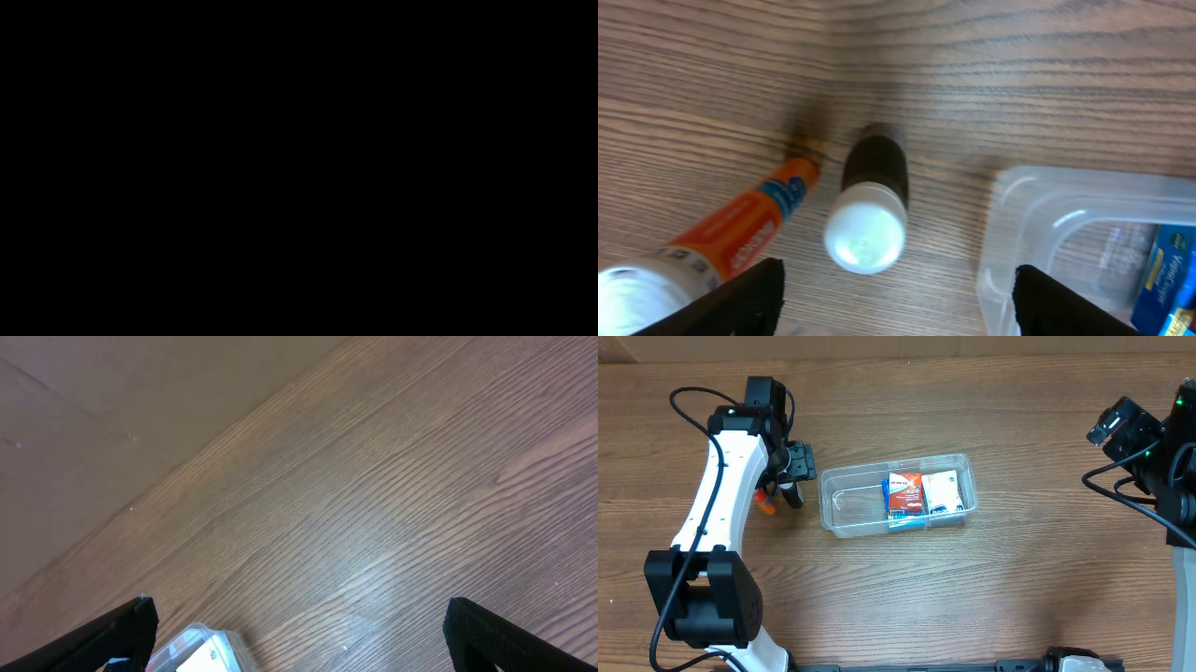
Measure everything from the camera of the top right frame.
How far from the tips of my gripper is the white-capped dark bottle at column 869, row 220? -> 20 millimeters from the fingertips.
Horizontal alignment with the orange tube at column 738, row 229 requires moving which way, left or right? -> Left, judging by the image.
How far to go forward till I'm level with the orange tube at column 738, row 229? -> About 27 millimeters, forward only.
